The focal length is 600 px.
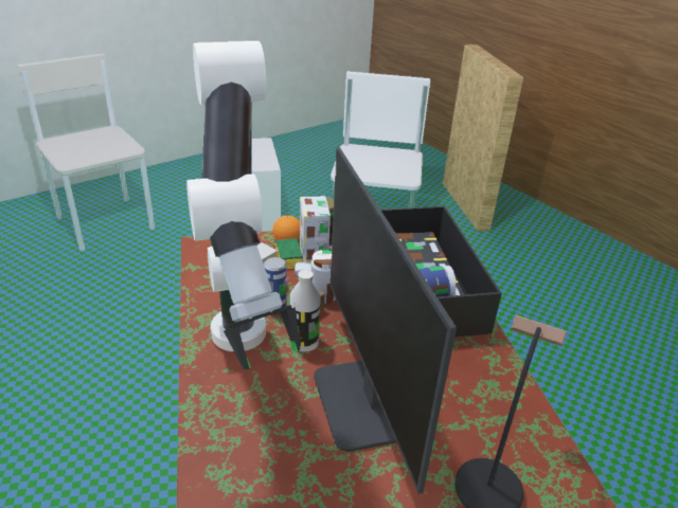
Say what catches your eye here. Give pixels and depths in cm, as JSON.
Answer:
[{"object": "bottle", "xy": [306, 310], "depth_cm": 127.4}, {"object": "sponge", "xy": [289, 252], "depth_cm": 159.5}, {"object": "monitor", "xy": [382, 334], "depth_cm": 103.5}, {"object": "box", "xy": [314, 227], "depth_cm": 153.2}]

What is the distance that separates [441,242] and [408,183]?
48.34 inches

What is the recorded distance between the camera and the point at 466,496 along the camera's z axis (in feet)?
3.392

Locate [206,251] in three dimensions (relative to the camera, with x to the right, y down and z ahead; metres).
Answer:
(-0.364, -0.007, 1.649)

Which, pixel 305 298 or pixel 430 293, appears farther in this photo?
pixel 305 298

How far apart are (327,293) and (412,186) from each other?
153.2 cm

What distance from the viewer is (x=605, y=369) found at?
2.551 metres

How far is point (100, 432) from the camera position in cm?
216.6

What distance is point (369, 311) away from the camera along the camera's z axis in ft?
3.611

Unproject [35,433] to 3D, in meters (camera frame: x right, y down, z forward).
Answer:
(-1.084, 0.641, 2.149)

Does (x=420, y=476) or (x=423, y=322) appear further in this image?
(x=420, y=476)

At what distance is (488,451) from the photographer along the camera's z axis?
3.731 ft

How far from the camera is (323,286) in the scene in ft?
4.737

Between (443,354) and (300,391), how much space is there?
0.524 meters

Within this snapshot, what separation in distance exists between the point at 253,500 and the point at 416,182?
2094 mm

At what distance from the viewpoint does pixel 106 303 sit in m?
2.766

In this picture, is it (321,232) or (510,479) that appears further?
(321,232)

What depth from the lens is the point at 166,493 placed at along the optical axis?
1975mm
